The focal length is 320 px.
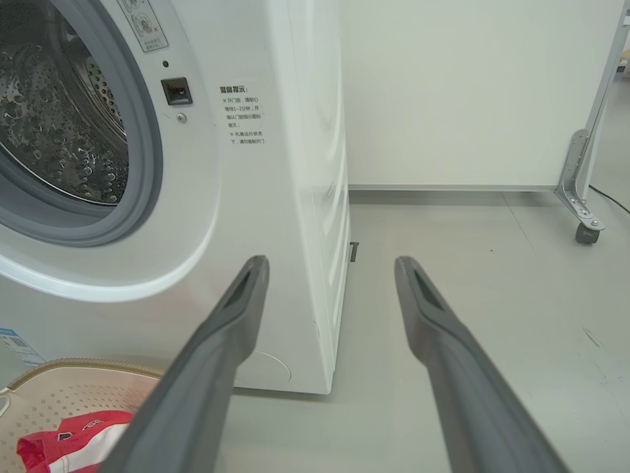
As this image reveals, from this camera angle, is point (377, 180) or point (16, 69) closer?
point (16, 69)

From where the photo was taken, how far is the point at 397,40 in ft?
2.208

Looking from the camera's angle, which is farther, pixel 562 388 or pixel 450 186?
pixel 450 186

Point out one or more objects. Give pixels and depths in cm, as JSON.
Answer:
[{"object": "castor", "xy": [585, 232], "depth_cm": 71.8}]

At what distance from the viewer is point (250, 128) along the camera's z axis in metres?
0.242

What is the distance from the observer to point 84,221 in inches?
14.76

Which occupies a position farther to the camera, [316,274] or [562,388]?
[562,388]

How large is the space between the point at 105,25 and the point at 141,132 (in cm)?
7.9

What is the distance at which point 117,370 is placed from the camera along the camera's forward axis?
416 mm

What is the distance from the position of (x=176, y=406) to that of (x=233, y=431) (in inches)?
18.88

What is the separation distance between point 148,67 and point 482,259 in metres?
0.721

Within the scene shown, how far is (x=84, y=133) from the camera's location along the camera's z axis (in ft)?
1.920

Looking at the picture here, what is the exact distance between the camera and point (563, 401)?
1.498 feet

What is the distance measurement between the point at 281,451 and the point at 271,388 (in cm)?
8.1

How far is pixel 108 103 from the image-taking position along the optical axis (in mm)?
623

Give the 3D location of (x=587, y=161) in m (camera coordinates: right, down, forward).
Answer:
(0.674, -0.186, 0.776)

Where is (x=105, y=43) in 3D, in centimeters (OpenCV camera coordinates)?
(-15.5, -14.3, 23.4)

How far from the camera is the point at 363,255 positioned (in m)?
0.765
